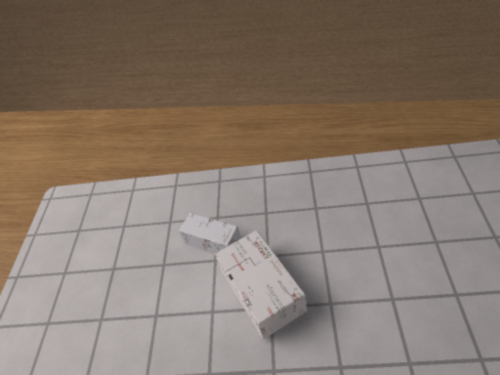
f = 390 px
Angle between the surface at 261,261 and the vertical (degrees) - 90°
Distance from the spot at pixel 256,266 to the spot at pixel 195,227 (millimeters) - 79 mm
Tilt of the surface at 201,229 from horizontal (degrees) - 0°
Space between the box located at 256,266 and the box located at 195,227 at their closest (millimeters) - 6 mm
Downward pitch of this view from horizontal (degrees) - 49°
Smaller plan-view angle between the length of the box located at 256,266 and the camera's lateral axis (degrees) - 60°
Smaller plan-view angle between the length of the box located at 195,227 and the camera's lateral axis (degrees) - 24°
